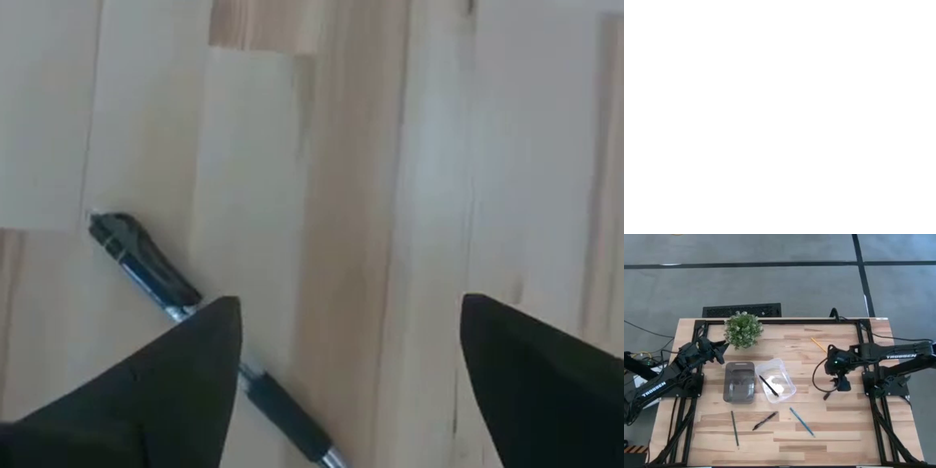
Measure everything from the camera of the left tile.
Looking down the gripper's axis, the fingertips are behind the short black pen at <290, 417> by 6 cm.
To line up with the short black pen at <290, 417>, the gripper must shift left.
